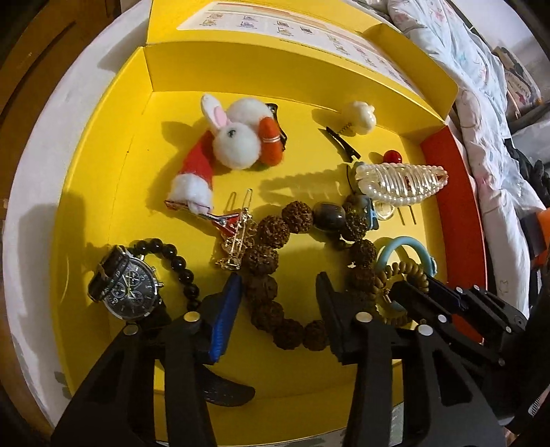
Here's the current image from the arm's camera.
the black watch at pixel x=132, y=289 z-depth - 9.8 cm
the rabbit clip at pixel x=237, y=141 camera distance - 11.5 cm
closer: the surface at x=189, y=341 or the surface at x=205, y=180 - The surface at x=189, y=341
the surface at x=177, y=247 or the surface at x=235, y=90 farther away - The surface at x=235, y=90
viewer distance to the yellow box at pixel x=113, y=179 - 11.4 cm
